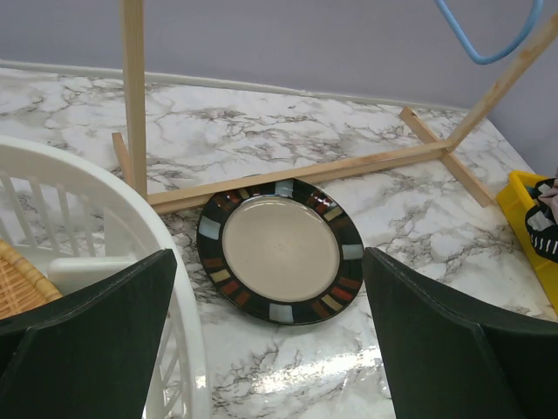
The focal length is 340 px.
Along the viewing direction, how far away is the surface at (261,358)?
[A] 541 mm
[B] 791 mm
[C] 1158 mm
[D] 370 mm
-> D
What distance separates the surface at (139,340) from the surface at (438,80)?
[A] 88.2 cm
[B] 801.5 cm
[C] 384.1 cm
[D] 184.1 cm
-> A
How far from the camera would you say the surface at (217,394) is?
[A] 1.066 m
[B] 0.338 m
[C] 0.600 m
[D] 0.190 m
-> B
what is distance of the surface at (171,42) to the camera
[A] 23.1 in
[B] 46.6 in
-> A
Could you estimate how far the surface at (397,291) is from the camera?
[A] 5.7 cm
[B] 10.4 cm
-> B
